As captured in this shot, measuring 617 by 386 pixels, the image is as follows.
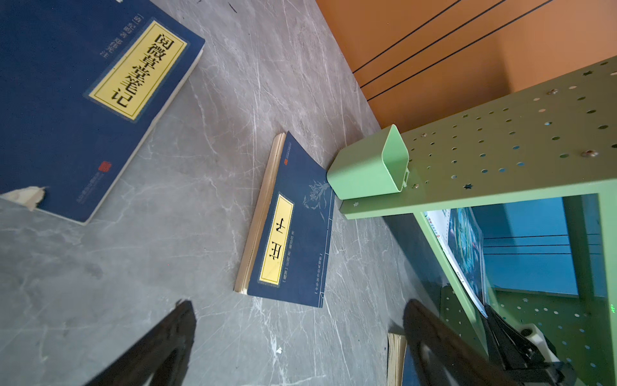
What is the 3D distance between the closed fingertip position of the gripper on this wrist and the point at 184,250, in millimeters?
146

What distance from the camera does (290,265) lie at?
258 millimetres

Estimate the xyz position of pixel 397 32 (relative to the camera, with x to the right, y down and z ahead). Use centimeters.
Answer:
(19.7, -29.6, 43.6)

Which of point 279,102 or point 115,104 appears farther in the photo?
point 279,102

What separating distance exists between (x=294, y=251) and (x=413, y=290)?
1.331 ft

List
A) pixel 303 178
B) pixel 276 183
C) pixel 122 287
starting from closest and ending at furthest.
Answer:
1. pixel 122 287
2. pixel 276 183
3. pixel 303 178

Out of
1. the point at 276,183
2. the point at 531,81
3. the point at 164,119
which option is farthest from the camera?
the point at 531,81

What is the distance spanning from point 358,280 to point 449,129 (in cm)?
27.5

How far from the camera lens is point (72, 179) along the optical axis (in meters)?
0.145

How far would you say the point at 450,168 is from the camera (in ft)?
0.935

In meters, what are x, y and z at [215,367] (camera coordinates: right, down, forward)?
(-0.077, 0.151, 0.195)

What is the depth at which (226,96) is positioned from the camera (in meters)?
0.256

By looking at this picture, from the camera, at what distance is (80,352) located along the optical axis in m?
0.144

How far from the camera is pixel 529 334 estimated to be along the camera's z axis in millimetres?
384

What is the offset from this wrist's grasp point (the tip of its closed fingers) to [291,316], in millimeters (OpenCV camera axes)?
(-10, 93, 170)

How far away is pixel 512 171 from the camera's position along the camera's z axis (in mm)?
229

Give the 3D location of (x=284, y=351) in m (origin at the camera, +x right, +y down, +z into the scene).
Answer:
(-0.018, 0.173, 0.248)

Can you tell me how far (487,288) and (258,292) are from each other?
58.1 centimetres

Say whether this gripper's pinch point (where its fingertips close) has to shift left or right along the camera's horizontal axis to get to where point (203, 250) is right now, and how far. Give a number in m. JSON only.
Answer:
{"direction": "left", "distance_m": 0.092}

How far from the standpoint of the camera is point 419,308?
0.279 feet

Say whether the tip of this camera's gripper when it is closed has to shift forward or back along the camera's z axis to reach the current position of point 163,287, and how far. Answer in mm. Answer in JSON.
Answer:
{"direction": "forward", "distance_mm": 86}

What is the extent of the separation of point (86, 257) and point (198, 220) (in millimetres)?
79

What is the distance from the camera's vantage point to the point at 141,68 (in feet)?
0.607

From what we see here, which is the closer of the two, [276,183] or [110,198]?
[110,198]

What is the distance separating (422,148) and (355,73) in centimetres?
26.9

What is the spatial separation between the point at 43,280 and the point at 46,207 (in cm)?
4.5

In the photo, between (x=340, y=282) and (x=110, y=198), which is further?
(x=340, y=282)
